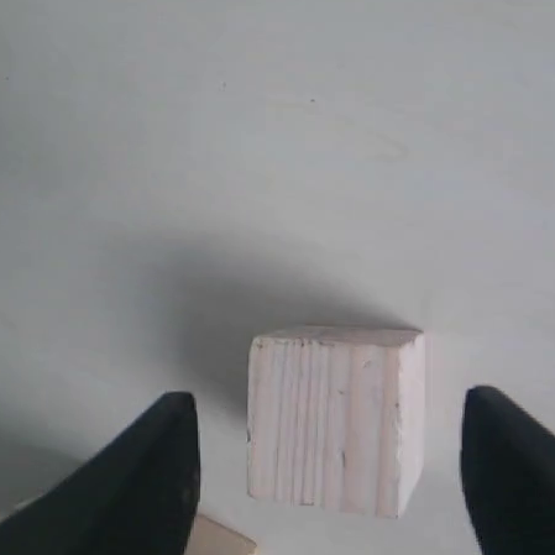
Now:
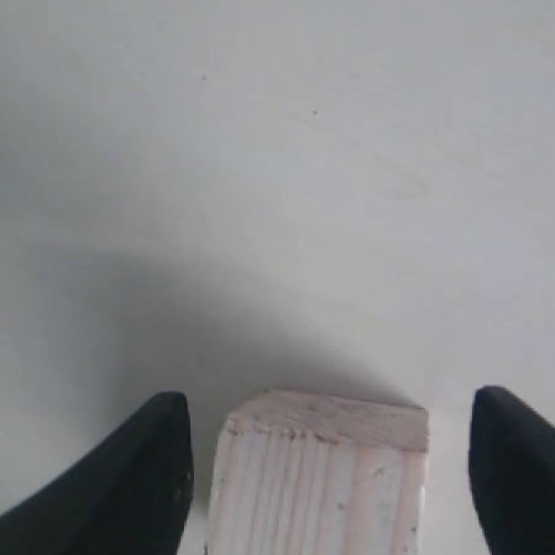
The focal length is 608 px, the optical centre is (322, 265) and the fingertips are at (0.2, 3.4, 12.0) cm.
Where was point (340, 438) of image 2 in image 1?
[336, 342]
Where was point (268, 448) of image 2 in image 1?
[286, 354]
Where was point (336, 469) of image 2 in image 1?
[335, 364]
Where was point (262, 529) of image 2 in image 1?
[287, 416]
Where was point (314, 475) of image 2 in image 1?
[320, 371]
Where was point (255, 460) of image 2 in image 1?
[277, 364]
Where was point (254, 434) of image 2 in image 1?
[274, 345]
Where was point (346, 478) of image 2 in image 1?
[343, 371]
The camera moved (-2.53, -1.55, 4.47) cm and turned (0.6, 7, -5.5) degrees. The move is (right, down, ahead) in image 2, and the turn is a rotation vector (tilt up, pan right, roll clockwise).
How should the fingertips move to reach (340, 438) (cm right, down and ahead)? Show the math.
Same point in image 1: (336, 342)
Lens distortion: small
Without the rotation = (336, 342) rotated by (-0.6, -7, 5.5) degrees = (254, 346)
Parallax in y = 346 - 438 = -92 px
Pixels from centre = 346 - 265 = 81 px
Depth = (focal length · move down - pixels from centre · move ahead) / parallax = (608 · (-1.55) - 81 · 4.47) / (-92) = (-942.4 - 362.07) / (-92) = -1304.47 / (-92) = 14.2 cm
Right of the camera = (x - centre x) · depth / focal length = (340 - 322) · 14.2 / 608 = 0.4 cm
Down from the camera = (y - centre y) · depth / focal length = (438 - 265) · 14.2 / 608 = 4.0 cm
Offset = (right, down, depth) - fingertips = (0.4, 4.0, 14.2) - (0.2, 3.4, 12.0) = (0.2, 0.6, 2.2) cm
Between the fingers? no
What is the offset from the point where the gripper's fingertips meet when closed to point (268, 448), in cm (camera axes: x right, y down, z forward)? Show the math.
Same point in image 1: (286, 354)
Lens distortion: small
Without the rotation = (286, 354) rotated by (-0.6, -7, 5.5) degrees = (202, 354)
Parallax in y = 354 - 448 = -94 px
Pixels from centre = 354 - 265 = 89 px
Depth = (focal length · move down - pixels from centre · move ahead) / parallax = (608 · (-1.55) - 89 · 4.47) / (-94) = (-942.4 - 397.83) / (-94) = -1340.23 / (-94) = 14.3 cm
Right of the camera = (x - centre x) · depth / focal length = (268 - 322) · 14.3 / 608 = -1.3 cm
Down from the camera = (y - centre y) · depth / focal length = (448 - 265) · 14.3 / 608 = 4.3 cm
Offset = (right, down, depth) - fingertips = (-1.3, 4.3, 14.3) - (0.2, 3.4, 12.0) = (-1.5, 0.9, 2.3) cm
Between the fingers? no
